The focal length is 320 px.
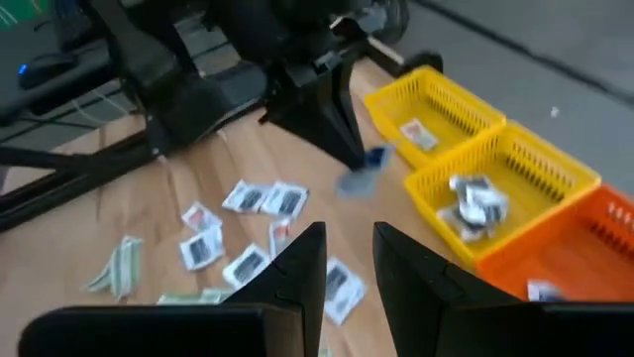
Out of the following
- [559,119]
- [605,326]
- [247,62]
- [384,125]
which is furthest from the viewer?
[559,119]

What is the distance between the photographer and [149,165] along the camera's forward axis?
1.827 ft

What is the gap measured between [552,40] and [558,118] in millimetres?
701

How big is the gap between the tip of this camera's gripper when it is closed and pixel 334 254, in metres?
0.279

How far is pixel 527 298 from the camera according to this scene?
303 mm

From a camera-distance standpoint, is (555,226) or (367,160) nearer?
(367,160)

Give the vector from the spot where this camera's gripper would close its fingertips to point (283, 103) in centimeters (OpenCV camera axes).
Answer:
(-3.7, -6.7, 9.7)

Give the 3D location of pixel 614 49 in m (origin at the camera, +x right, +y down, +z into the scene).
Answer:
(1.610, -0.720, 1.765)

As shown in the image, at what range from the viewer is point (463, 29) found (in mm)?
2192

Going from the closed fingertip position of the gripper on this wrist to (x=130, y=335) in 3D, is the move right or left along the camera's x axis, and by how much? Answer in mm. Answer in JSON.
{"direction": "left", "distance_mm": 32}

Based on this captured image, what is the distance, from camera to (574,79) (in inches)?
66.35

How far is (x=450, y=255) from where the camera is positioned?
0.348m

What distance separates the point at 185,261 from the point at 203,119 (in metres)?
0.312

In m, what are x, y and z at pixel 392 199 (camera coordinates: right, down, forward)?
(0.087, 0.026, 0.408)

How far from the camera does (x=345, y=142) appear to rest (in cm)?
23.2

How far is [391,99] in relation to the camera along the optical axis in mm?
474

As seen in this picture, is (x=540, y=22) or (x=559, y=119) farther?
(x=540, y=22)

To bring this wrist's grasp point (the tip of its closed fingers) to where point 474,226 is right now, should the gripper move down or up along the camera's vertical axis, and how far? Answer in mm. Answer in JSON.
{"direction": "down", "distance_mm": 33}

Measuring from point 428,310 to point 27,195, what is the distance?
718mm

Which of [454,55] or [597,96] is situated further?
[454,55]

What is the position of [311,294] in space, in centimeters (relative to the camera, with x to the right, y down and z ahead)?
(-0.3, 2.5, 6.8)

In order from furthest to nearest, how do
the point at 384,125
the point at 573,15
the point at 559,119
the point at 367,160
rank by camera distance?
the point at 573,15 > the point at 559,119 > the point at 384,125 > the point at 367,160

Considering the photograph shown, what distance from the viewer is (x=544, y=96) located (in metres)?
1.656

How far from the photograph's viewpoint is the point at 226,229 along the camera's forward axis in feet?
1.427

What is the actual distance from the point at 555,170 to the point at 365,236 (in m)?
0.217

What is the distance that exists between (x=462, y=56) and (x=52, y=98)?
205.4 cm

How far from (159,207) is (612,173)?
5.499 feet
